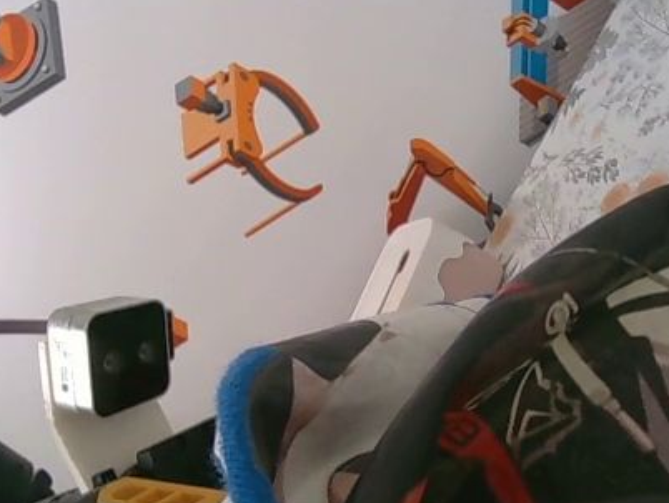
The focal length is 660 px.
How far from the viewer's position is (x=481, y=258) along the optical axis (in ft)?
2.02

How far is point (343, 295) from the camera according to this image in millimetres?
767

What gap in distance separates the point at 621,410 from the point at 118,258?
68.8cm

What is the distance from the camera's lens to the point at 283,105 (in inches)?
28.65

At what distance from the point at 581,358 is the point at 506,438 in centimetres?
1.7

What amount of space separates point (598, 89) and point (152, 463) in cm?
55.3

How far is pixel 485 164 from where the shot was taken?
2.532 ft

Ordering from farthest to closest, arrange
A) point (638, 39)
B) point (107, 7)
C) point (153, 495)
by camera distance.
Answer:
point (107, 7) → point (638, 39) → point (153, 495)

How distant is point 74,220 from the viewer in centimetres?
71.1

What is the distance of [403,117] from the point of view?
0.75m

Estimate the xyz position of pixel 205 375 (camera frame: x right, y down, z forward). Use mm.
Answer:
(-148, 144, 755)

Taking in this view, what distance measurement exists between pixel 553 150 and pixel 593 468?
0.61 metres

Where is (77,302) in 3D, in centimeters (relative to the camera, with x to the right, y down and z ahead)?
(-27.9, 5.6, 72.2)

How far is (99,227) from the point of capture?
716 millimetres

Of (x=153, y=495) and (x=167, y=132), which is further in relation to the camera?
(x=167, y=132)

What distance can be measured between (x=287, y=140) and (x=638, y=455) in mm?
665

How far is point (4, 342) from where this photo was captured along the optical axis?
2.348ft

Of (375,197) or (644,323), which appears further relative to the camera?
(375,197)

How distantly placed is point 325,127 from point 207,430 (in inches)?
19.82

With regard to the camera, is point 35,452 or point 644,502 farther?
point 35,452

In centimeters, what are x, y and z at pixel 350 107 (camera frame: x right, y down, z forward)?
(1.8, -15.8, 73.9)

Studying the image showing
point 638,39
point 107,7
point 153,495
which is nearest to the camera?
point 153,495

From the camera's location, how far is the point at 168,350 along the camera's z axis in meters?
0.28
